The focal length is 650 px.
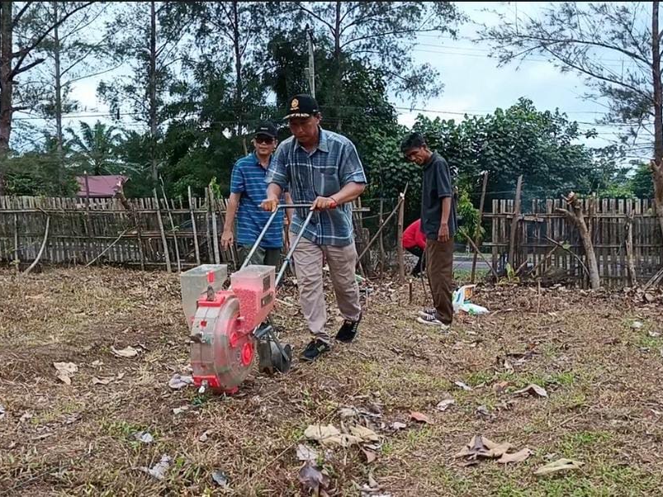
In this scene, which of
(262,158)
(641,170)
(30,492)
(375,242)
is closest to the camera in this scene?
(30,492)

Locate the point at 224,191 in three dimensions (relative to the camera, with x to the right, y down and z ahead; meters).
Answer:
(-2.64, -1.39, 16.00)

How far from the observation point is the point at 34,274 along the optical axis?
9.82 m

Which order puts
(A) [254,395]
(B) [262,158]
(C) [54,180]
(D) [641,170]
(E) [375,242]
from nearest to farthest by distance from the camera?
1. (A) [254,395]
2. (B) [262,158]
3. (E) [375,242]
4. (C) [54,180]
5. (D) [641,170]

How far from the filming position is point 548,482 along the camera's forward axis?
246 cm

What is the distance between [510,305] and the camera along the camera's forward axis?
7.20m

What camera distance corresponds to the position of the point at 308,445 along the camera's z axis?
8.91ft

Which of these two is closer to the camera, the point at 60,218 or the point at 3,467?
the point at 3,467

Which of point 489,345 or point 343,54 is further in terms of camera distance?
point 343,54

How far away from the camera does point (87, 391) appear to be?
3.83 metres

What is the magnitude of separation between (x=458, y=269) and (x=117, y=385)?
9323 millimetres

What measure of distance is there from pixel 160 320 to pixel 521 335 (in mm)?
3182

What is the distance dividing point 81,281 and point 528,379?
664 cm

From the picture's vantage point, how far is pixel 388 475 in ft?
8.58

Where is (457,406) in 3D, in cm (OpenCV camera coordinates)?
(67, 84, 345)

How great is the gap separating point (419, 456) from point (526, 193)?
15.7 meters

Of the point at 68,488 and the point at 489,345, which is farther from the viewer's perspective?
the point at 489,345

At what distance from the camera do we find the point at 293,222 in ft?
14.1

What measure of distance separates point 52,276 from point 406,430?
7719 millimetres

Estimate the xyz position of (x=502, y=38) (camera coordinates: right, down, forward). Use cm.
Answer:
(324, -399, 1239)

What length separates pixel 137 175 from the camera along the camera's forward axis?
64.9 feet

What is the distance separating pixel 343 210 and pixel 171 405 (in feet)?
5.52

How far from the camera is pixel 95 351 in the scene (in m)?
4.74
